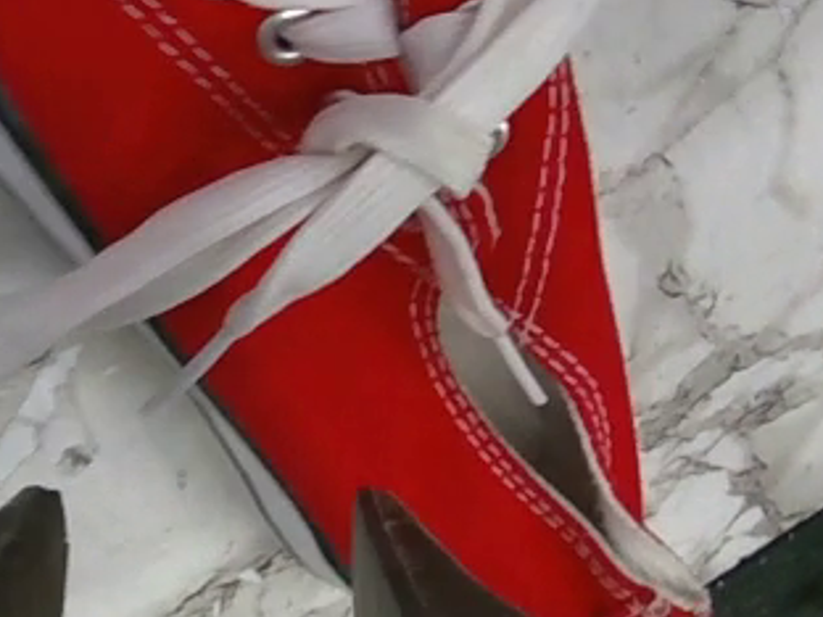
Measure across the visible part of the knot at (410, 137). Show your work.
Physical size ≈ 2.3 cm
Endpoints: (322, 111), (486, 161)
Apparent size = √((486 - 322)² + (161 - 111)²) = 171 px
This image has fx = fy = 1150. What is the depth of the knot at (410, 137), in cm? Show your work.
Depth = focal length × physical size / apparent size = 1150 × 2.3 / 171 = 15.5 cm
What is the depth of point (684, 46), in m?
0.255
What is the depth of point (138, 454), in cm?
21.7
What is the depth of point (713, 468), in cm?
34.1
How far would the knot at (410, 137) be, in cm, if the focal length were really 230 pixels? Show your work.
Depth = focal length × physical size / apparent size = 230 × 2.3 / 171 = 3.1 cm
